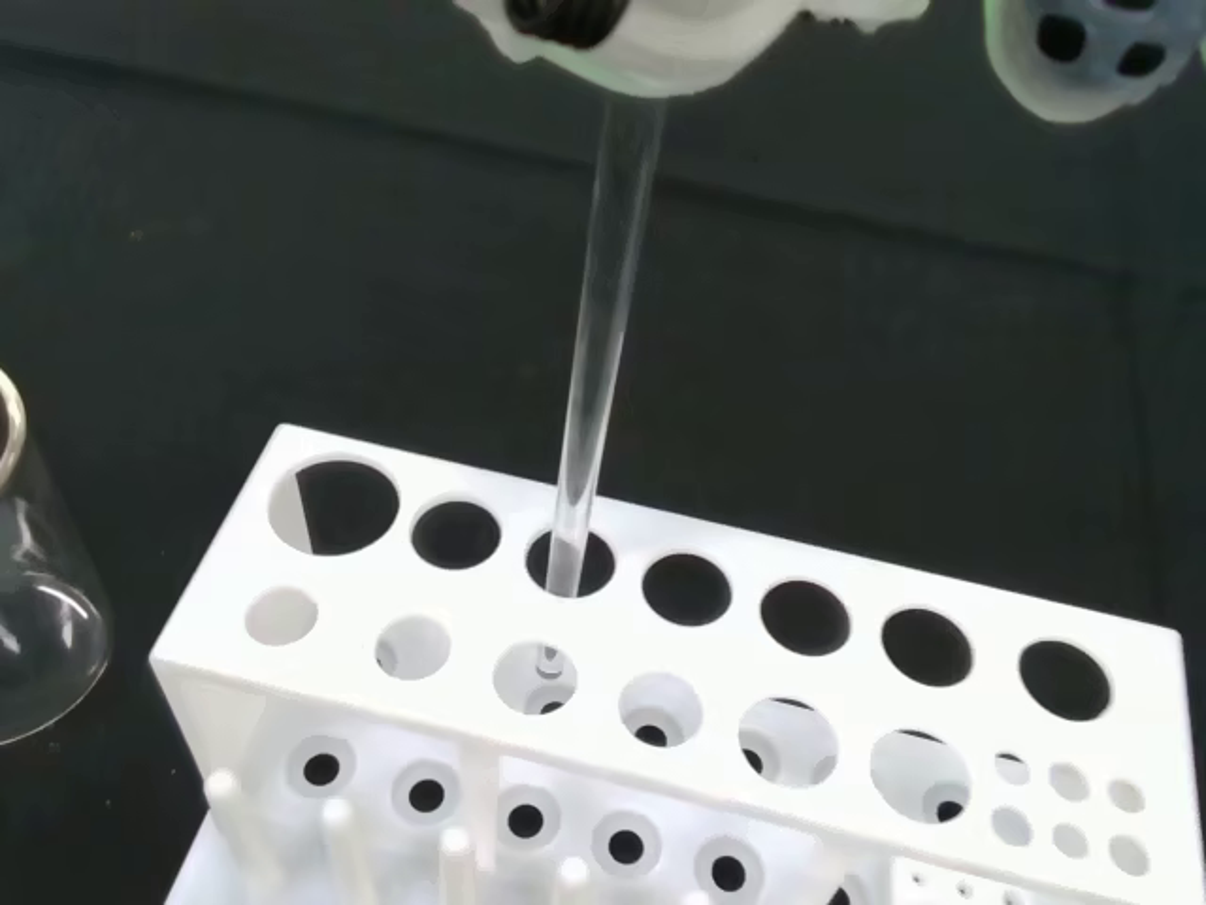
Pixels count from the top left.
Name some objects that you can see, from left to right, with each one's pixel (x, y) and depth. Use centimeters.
- clear glass beaker: [55, 640], 31.8 cm
- white test tube rack: [370, 683], 25.6 cm

